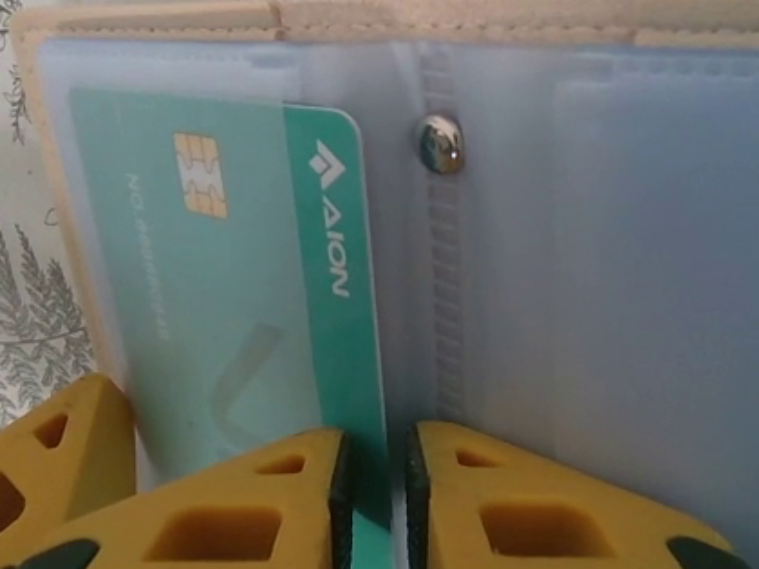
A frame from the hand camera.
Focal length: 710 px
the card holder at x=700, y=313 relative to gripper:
3 centimetres right / 3 centimetres up / 1 centimetre back
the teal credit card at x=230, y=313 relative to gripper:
2 centimetres left / 1 centimetre up / 1 centimetre forward
